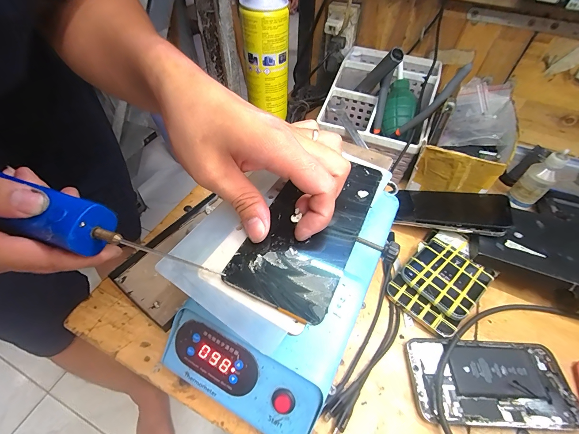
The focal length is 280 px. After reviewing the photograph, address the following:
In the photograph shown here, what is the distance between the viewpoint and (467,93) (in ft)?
1.440

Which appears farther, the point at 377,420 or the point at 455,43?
the point at 455,43

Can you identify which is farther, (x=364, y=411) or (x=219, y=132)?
(x=364, y=411)

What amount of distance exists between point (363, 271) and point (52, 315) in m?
0.573

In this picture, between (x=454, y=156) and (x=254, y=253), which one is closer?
(x=254, y=253)

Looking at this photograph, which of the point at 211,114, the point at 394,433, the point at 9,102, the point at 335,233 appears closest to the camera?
the point at 211,114

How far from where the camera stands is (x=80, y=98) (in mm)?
451

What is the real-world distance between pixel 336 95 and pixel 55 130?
410 millimetres

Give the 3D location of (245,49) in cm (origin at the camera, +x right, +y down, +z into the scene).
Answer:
(-6.1, -22.8, 38.4)

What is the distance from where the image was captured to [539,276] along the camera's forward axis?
0.294 metres

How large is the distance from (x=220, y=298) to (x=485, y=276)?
30.0cm

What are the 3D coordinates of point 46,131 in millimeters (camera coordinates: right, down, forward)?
(-332, -117, 384)

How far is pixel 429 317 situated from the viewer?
29.8 centimetres

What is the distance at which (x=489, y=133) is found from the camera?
14.19 inches

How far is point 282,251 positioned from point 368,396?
174mm

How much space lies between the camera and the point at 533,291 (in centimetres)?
30.9

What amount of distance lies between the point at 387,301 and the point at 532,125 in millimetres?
419

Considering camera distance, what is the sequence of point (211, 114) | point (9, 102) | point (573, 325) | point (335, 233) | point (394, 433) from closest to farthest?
point (211, 114), point (335, 233), point (394, 433), point (573, 325), point (9, 102)

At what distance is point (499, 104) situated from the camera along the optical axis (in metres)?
0.421

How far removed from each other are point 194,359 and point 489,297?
12.75 inches

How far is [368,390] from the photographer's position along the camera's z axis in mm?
265

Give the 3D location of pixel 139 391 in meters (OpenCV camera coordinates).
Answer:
(-0.388, 0.454, 0.730)

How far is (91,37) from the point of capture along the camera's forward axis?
250mm
